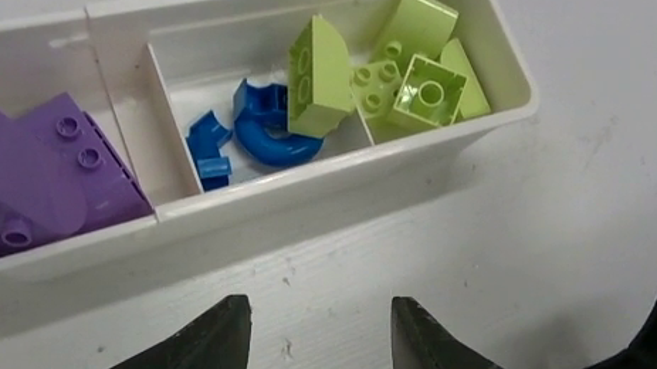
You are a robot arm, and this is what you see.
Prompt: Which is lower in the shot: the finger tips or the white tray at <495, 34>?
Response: The finger tips

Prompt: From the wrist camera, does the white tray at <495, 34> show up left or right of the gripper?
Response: Right

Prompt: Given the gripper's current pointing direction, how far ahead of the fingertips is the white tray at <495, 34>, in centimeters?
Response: 19.2 centimeters

